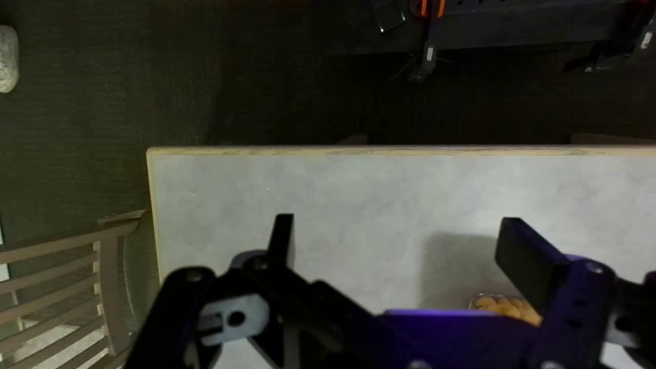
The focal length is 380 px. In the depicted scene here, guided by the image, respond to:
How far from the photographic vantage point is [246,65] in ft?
4.596

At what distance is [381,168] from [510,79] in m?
0.894

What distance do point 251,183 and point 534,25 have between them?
456 millimetres

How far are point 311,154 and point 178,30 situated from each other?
117.1 cm

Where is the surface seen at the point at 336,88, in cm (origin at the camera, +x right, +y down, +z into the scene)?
(2.4, -34.9, 133.9)

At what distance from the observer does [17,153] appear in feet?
5.674

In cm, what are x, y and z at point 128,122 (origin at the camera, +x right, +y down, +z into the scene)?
(-83.9, -26.9, 156.9)

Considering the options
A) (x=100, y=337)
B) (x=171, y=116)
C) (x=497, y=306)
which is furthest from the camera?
(x=171, y=116)

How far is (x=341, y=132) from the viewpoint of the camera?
1365 millimetres

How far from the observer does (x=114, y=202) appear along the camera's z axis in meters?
1.664

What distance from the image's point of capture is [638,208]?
48.7cm

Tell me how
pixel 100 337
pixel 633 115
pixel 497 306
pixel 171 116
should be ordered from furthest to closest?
pixel 171 116, pixel 633 115, pixel 100 337, pixel 497 306

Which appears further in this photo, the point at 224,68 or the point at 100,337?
the point at 224,68

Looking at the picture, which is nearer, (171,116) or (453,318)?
(453,318)

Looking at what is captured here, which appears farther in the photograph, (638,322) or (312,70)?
(312,70)

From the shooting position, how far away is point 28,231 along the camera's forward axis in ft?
5.917

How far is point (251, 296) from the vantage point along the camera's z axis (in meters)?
0.110

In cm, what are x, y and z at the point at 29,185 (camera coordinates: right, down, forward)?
(-139.5, -0.7, 175.0)

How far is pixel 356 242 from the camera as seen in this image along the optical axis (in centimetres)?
56.9

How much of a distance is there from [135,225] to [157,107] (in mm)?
656

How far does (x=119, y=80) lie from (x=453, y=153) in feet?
4.927

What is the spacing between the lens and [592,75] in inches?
45.73

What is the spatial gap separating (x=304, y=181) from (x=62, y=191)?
1641 mm
